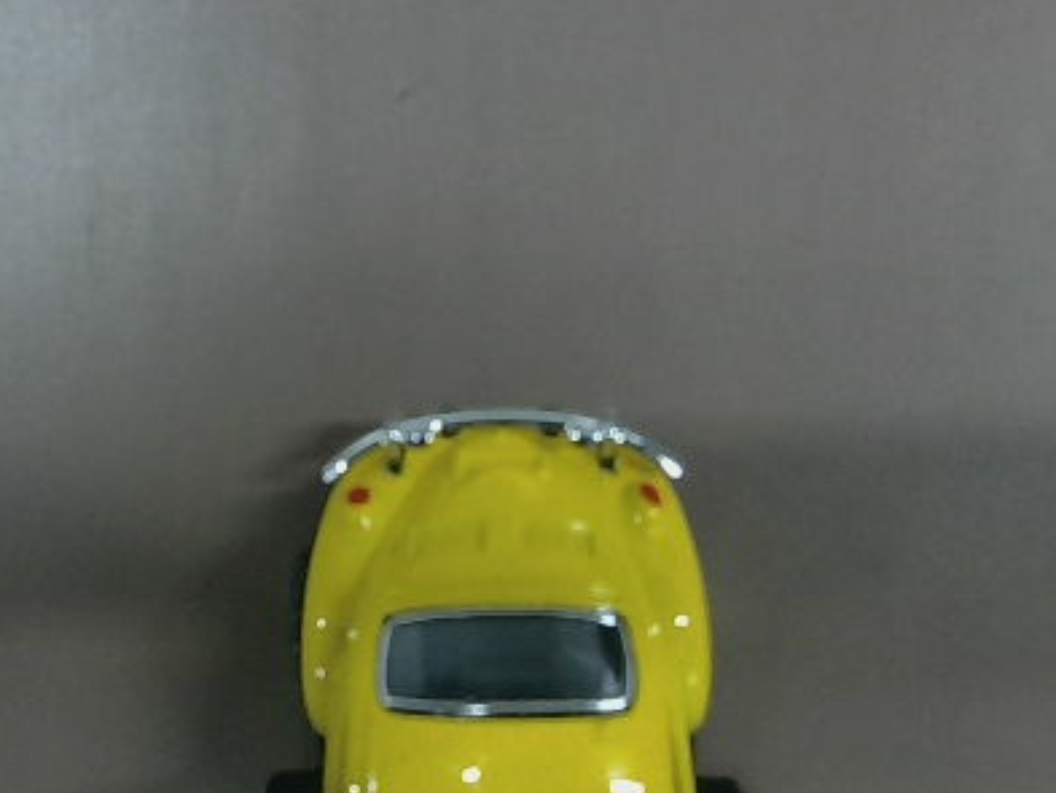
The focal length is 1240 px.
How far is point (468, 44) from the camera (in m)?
0.150
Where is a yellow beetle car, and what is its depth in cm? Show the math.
Position in the image: (506, 630)
Edges: (313, 724), (691, 732)
Span in the image = sqrt((691 - 313)^2 + (732 - 724)^2) = 378 px
Actual span ≈ 4.2 cm
Distance from the camera = focal length * actual span / span in the image = 1240 * 4.2 / 378 = 13.8 cm
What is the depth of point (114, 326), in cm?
15.8
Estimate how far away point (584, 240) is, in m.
0.152
